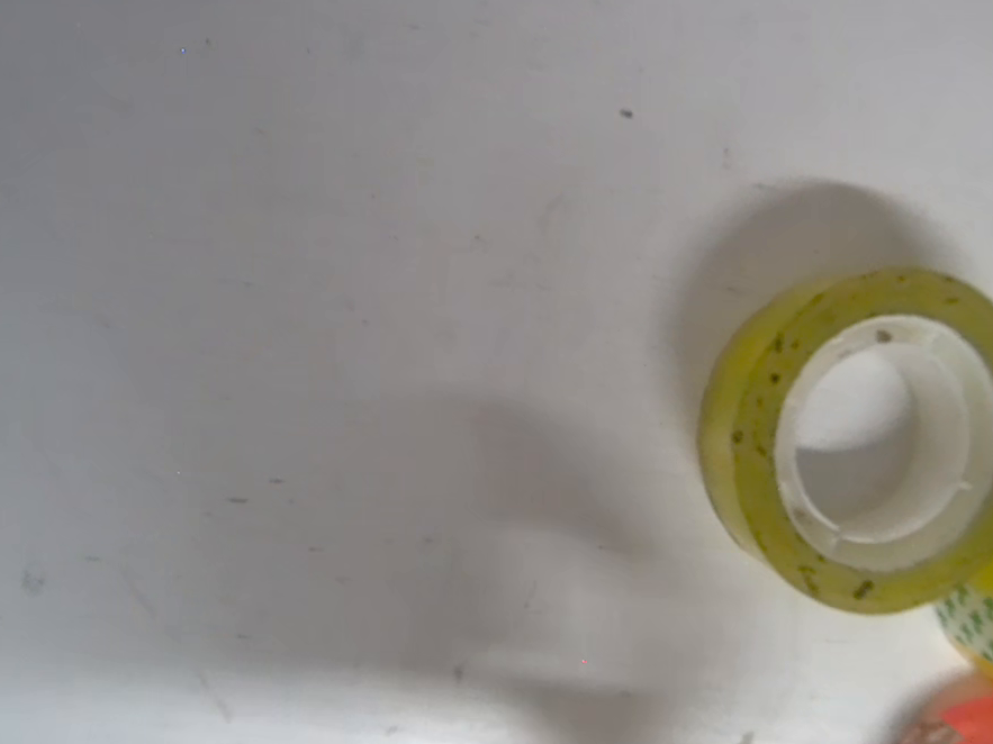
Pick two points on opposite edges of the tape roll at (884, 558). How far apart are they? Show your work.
Physical span ~ 4.7 cm
Edges: (868, 273), (868, 611)
Apparent span = 611 - 273 = 338 px
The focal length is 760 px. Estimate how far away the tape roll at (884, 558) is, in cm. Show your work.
Distance from the camera = focal length * physical span / apparent span = 760 * 4.7 / 338 = 10.6 cm
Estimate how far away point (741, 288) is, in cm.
12.1
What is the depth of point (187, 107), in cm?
10.7
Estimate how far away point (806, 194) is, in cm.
12.0
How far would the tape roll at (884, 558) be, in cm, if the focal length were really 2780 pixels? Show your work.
Distance from the camera = focal length * physical span / apparent span = 2780 * 4.7 / 338 = 38.7 cm
